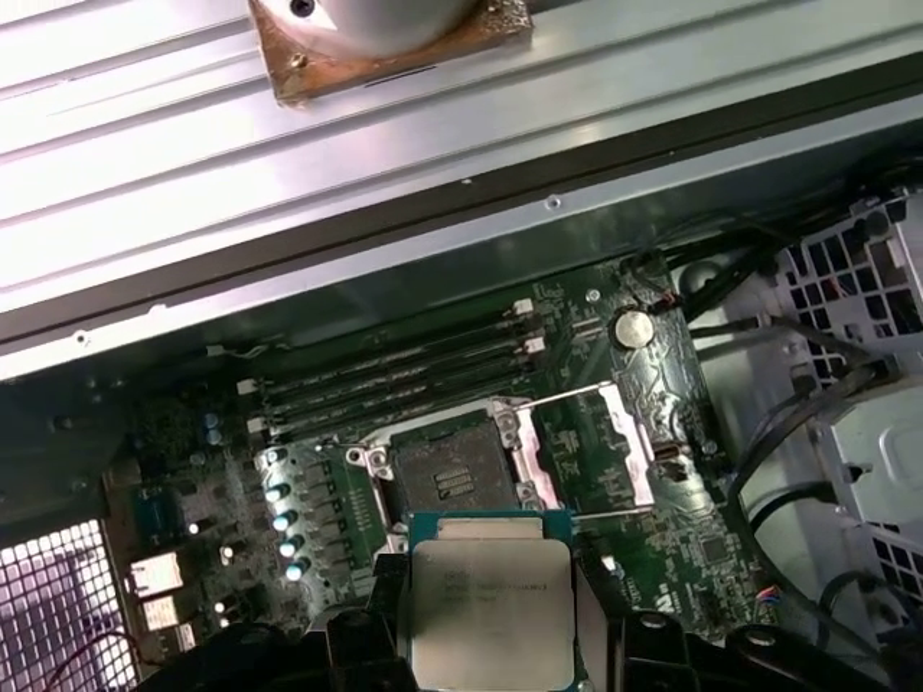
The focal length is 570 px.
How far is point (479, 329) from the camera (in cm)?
30.4
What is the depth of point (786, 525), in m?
0.31
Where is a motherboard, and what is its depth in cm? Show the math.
Location: (325, 438)
Endpoints: (198, 564), (719, 437)
Span in the image = √((719 - 198)² + (564 - 437)²) = 536 px
Physical span ≈ 28.3 cm
Distance from the camera = focal length × physical span / span in the image = 570 × 28.3 / 536 = 30.1 cm
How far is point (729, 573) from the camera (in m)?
0.30
